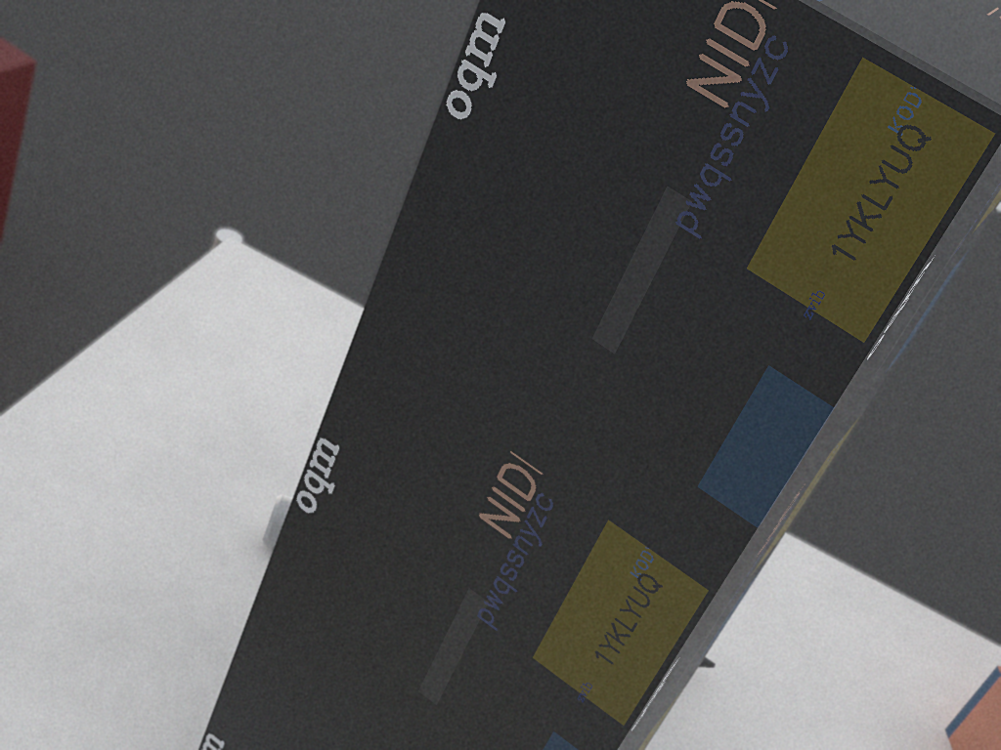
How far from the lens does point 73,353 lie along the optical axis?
8.578 ft

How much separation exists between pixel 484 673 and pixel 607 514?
1.61 inches

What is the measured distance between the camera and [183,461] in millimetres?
388

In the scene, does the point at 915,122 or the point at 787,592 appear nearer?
the point at 915,122

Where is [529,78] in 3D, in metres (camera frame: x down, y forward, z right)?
(-0.039, 0.194, 0.004)

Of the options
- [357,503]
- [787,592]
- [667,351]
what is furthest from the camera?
[787,592]

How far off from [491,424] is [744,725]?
7.84 inches

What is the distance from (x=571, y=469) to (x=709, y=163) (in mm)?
52

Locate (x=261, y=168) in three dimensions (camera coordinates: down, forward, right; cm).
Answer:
(-47.0, 333.8, -54.4)

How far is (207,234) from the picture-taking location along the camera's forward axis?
305.4 centimetres

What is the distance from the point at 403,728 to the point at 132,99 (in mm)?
3306

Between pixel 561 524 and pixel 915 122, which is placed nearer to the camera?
pixel 915 122

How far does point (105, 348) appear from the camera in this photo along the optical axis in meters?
0.413

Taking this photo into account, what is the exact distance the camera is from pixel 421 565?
235mm

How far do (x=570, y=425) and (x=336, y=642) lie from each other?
68mm

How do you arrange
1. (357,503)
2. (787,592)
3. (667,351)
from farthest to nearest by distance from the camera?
1. (787,592)
2. (357,503)
3. (667,351)

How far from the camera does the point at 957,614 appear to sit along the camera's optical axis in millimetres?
2947

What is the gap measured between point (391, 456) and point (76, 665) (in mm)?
133

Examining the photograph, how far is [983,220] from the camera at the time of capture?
0.230m

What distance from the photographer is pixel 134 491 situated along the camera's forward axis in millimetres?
373

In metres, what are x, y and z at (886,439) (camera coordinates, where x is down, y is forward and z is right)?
(0.150, 3.382, 0.889)

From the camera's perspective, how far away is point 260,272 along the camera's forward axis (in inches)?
18.45

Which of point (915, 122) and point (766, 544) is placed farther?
point (766, 544)
